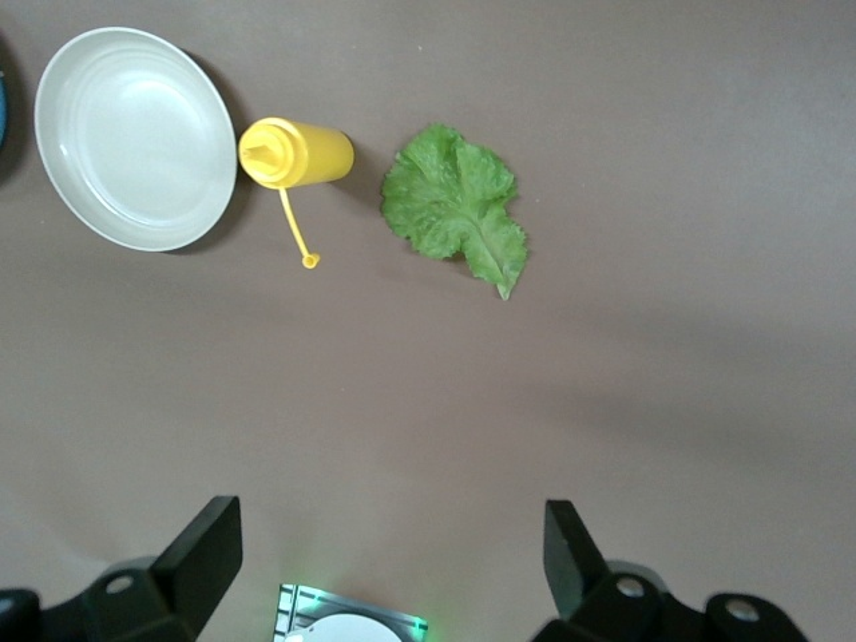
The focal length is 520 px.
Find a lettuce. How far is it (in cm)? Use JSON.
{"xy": [447, 190], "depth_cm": 47.4}
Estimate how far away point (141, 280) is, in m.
0.554
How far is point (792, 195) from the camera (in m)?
0.454
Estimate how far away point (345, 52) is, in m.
0.459
